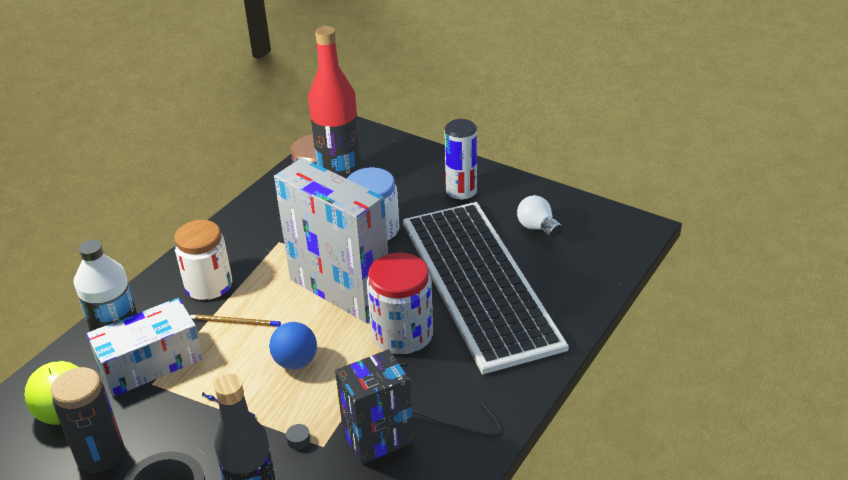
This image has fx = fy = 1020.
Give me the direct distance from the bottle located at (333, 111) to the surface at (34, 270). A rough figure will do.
1.5 m
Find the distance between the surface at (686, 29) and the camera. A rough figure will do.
3.7 m
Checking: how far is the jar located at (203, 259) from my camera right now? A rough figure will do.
1.5 m
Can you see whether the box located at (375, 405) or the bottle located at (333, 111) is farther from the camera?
The bottle
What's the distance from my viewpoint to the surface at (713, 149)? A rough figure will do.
3.1 m
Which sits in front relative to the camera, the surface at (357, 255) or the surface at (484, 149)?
The surface at (357, 255)
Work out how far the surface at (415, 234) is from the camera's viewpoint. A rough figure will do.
1.6 m
